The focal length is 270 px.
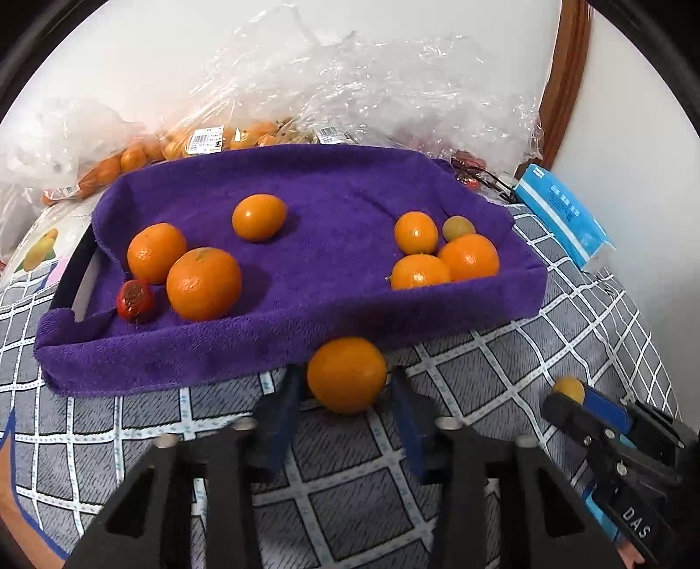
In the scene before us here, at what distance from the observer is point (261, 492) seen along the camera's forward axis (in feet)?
0.283

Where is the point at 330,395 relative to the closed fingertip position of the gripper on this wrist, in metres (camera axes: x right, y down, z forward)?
(-0.006, 0.002, -0.027)

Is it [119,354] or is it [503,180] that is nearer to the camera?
[119,354]

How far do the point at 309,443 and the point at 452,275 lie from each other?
120mm

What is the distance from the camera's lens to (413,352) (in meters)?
0.145

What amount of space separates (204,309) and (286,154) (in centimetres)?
18.9

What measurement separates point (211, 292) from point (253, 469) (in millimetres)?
83

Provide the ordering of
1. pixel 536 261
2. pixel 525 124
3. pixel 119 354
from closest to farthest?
pixel 119 354 → pixel 536 261 → pixel 525 124

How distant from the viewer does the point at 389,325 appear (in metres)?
0.124

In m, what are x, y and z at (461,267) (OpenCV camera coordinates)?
(0.069, -0.022, 0.149)

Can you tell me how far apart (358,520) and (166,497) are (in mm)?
76

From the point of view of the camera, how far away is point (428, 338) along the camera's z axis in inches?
5.60

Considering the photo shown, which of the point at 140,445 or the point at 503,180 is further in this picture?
the point at 503,180

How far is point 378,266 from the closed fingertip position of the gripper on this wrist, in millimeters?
78

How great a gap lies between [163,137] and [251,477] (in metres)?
0.418

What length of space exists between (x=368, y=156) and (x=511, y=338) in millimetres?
225

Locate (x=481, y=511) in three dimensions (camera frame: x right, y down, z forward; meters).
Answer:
(0.031, 0.047, 0.041)

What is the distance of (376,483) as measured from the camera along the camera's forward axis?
96 millimetres

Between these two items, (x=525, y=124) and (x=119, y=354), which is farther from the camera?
(x=525, y=124)

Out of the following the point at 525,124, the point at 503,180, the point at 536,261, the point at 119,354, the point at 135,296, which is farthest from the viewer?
the point at 503,180

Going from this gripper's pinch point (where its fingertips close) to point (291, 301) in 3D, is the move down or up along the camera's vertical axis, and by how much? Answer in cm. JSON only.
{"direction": "up", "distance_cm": 3.6}

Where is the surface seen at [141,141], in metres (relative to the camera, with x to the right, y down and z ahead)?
(-0.296, -0.237, 0.250)

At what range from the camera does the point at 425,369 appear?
13.8 centimetres

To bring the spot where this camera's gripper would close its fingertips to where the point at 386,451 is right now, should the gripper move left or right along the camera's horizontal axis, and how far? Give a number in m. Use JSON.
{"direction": "right", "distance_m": 0.018}

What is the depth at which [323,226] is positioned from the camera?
0.196 m

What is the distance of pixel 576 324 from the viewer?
16.7cm

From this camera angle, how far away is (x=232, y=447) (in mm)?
64
